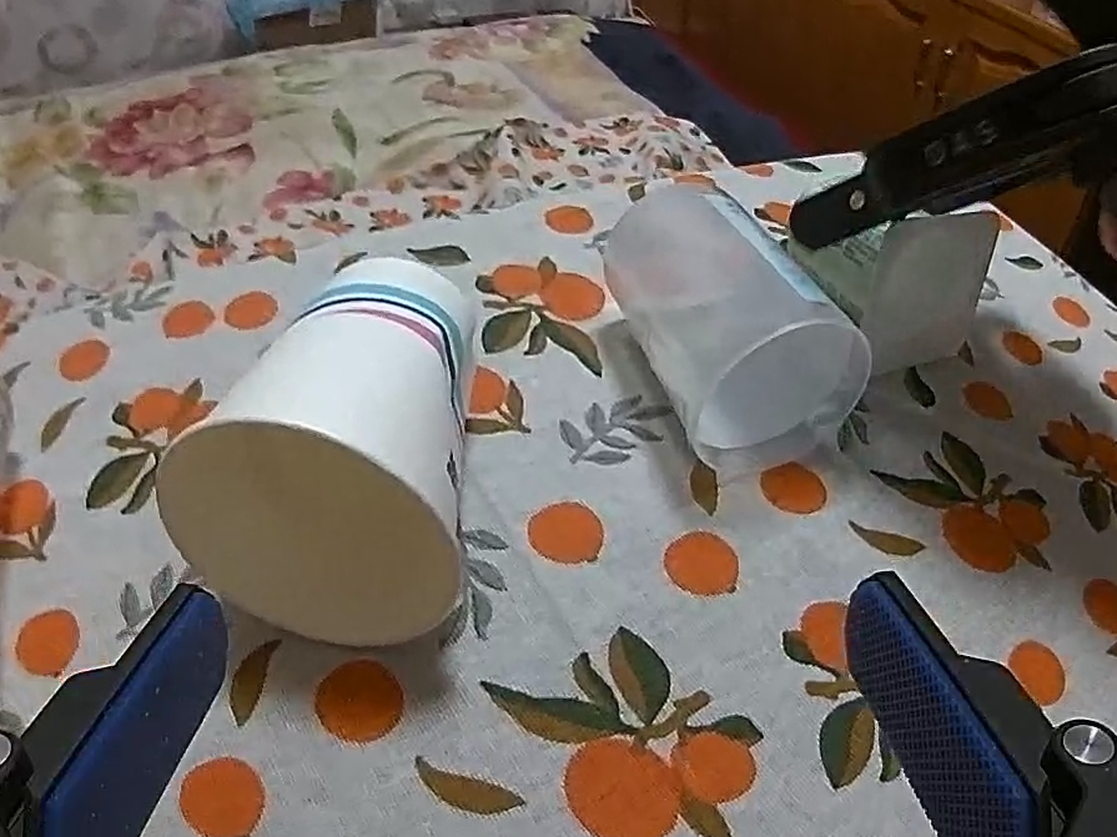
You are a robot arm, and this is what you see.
Prompt: Does the frosted plastic cup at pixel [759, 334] have to move left or right to be centred horizontally in the picture?
Response: Left

Prompt: Quick check: is the frosted plastic cup less than 0.04 m wide?
Response: No

